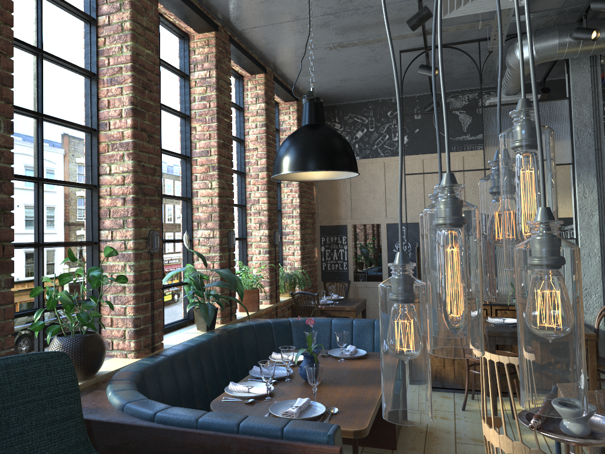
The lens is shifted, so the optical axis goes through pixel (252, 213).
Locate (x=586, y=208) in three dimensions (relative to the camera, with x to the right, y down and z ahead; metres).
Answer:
(2.90, -0.04, 4.53)

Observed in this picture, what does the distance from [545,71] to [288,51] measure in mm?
3137

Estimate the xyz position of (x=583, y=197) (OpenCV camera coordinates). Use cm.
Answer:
(288, -14, 454)

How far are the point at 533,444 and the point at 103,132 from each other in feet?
11.9

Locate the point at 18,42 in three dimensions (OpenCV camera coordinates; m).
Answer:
(-1.18, -0.86, 2.61)

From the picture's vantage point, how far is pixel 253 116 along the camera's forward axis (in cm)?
543

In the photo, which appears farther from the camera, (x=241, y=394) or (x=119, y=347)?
(x=119, y=347)

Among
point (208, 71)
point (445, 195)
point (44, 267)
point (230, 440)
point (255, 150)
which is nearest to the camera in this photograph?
point (445, 195)

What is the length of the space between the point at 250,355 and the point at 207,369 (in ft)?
2.21

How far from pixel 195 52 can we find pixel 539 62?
9.35ft

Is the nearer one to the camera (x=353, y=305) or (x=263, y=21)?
(x=263, y=21)

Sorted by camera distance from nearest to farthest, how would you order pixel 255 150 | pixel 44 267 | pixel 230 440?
pixel 230 440 → pixel 44 267 → pixel 255 150

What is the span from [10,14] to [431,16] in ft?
8.74

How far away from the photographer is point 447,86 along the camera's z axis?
649 cm

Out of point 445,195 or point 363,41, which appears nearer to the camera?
point 445,195

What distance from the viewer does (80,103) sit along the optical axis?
10.1 ft

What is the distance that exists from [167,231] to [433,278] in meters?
3.35

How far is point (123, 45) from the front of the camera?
3.14 m

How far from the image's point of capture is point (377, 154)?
6.97m

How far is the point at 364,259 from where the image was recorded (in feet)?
22.9

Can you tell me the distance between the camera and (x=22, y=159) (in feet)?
8.68

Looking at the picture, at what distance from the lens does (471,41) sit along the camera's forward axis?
4.94 metres

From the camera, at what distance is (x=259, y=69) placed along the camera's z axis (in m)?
5.28
